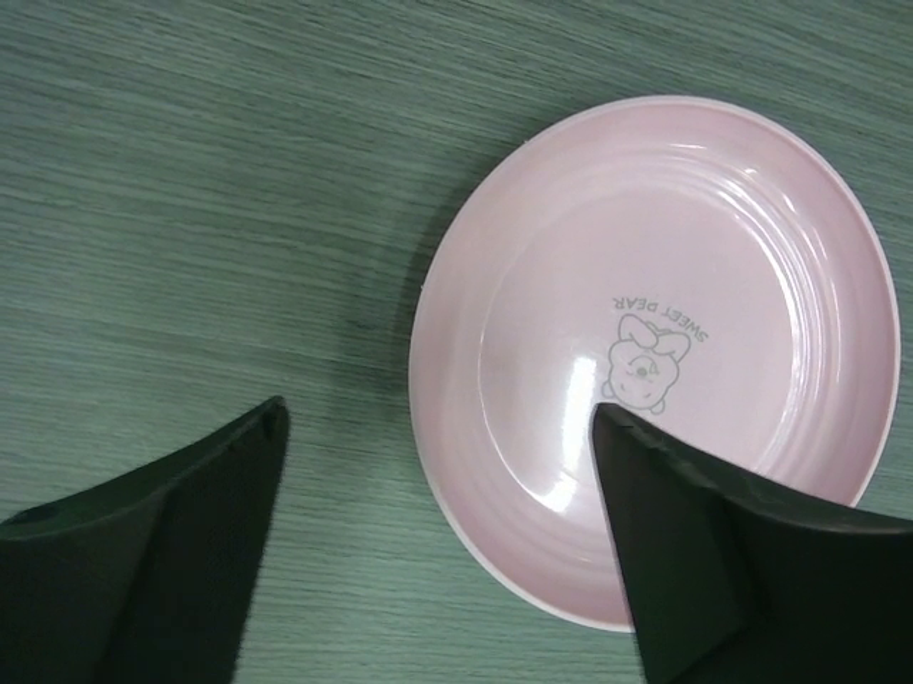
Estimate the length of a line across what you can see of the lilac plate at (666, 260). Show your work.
True size ≈ 19.4 cm
Opposite edges: (426, 469), (869, 222)
Apparent size = sqrt((869 - 426)^2 + (469 - 222)^2) = 507 px
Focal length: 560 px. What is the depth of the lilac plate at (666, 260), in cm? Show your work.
Distance from the camera = focal length * true size / apparent size = 560 * 19.4 / 507 = 21.4 cm
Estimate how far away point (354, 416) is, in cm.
20.9
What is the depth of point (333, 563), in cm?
21.2
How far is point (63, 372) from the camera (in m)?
0.188
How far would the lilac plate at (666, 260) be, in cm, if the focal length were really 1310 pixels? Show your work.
Distance from the camera = focal length * true size / apparent size = 1310 * 19.4 / 507 = 50.1 cm
